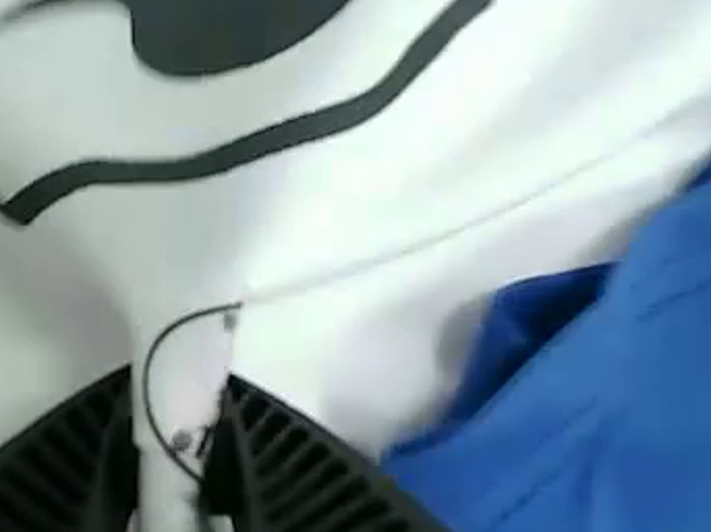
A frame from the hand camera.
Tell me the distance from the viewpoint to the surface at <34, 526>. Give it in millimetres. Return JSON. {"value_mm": 95}
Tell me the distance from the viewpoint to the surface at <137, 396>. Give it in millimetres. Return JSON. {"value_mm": 121}
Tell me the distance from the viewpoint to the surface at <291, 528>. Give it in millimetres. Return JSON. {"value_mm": 97}
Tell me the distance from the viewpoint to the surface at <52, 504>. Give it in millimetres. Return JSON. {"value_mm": 98}
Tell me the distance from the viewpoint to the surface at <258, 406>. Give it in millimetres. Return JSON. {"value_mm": 120}
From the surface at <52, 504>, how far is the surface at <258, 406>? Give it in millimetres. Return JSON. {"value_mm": 31}
